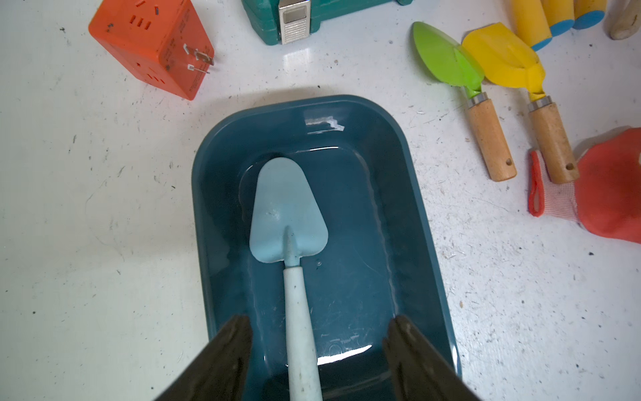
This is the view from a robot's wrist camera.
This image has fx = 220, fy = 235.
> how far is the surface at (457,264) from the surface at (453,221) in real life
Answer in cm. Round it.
4 centimetres
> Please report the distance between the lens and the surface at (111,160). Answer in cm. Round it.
22 centimetres
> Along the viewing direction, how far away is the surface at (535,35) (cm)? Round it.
26 centimetres
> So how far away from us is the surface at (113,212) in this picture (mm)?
213 millimetres
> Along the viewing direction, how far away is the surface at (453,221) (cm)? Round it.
24 centimetres
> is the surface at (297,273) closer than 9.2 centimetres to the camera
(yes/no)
no
